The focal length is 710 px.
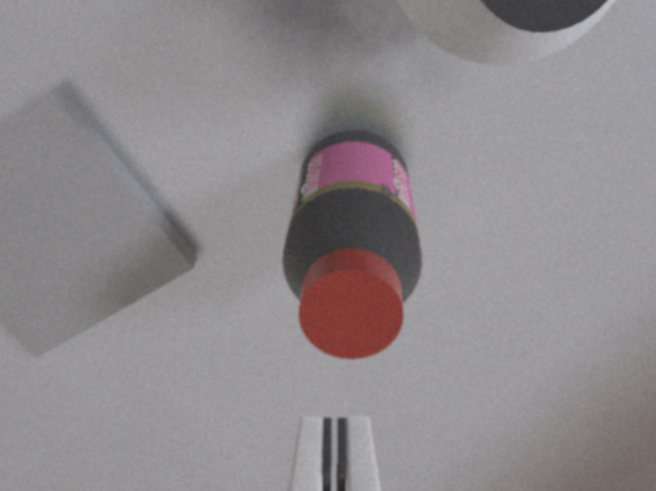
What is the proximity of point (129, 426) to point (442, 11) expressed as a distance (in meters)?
0.272

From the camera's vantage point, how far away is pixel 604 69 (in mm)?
269

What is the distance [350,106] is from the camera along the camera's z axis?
0.279 m

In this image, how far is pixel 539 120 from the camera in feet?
0.915

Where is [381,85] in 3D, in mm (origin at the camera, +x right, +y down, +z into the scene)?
(21, -62, 275)

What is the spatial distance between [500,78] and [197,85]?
0.117 meters

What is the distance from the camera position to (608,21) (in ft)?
0.855

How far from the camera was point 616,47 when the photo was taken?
0.869ft

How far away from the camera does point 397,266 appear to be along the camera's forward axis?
8.44 inches

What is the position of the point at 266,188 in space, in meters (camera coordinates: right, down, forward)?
(-0.025, -0.024, 0.297)

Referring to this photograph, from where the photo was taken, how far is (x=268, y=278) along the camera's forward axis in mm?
316

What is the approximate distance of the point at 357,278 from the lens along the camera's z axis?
0.649 ft

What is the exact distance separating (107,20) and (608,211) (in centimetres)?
21.4
